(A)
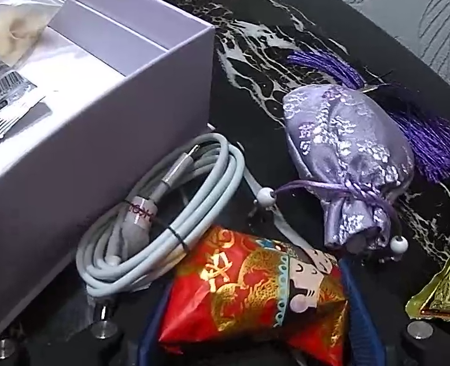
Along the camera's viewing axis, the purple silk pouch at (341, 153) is 5 inches out.
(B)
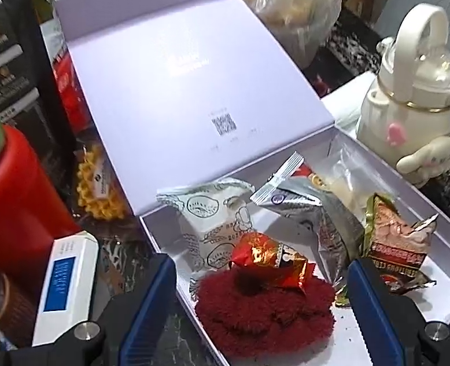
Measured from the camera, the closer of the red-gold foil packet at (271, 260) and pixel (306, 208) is the red-gold foil packet at (271, 260).
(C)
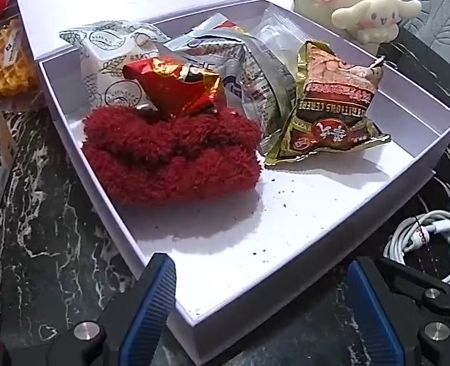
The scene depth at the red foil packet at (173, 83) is 8 inches.
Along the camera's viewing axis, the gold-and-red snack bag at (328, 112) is 9 inches out.
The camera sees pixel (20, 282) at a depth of 7 inches.
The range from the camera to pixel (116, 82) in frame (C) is 9 inches.
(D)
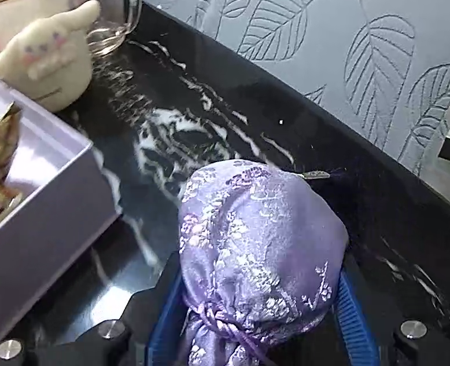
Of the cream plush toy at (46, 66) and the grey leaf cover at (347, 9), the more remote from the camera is the grey leaf cover.
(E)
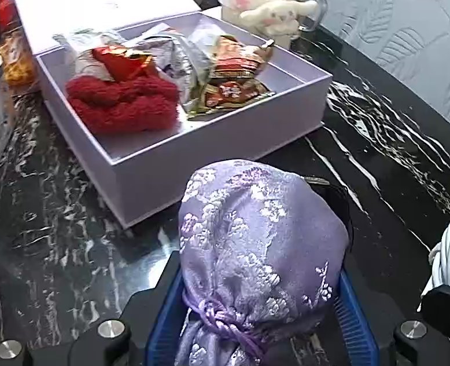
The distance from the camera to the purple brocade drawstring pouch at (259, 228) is 4 inches.
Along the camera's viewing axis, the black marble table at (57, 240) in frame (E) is 9 inches out.
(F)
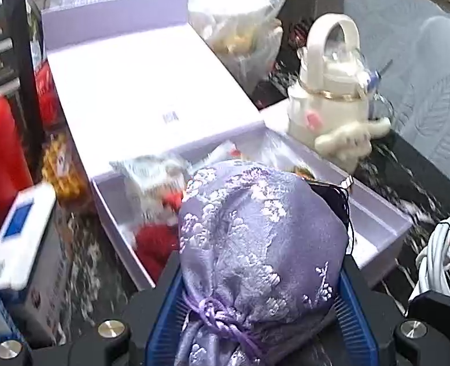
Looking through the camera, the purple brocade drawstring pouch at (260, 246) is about 4 inches away.
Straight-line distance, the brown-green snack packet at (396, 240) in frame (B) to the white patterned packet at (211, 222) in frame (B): 6 inches.
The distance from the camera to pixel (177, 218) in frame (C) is 8 inches.
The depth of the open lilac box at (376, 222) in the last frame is 13 inches.
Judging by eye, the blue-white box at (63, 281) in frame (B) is 9 inches from the camera.
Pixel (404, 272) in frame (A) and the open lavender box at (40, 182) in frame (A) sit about 6 inches from each other.
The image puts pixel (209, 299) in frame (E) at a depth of 4 inches.
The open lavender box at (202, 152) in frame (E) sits 10 inches from the camera.
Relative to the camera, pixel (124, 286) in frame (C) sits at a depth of 7 inches.
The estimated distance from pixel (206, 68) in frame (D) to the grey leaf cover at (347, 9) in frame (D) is 7 inches.
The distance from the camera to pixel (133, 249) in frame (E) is 9 inches.
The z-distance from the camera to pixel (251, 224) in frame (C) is 8 inches.
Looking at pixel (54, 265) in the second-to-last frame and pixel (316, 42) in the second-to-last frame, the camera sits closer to pixel (54, 265) in the second-to-last frame.
